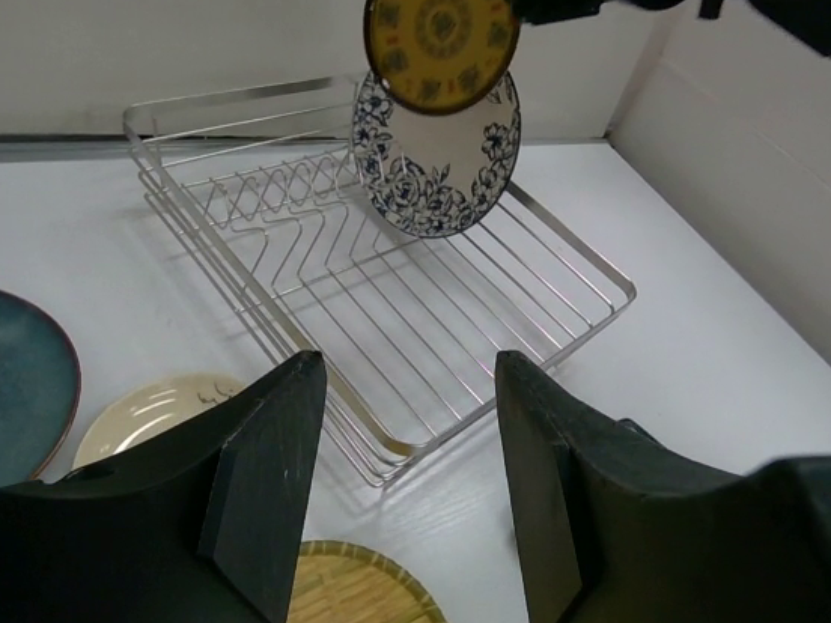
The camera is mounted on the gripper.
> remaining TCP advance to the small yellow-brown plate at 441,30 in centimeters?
About 40.1 cm.
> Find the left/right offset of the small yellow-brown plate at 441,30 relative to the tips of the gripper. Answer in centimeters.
Right: 1.6 cm.
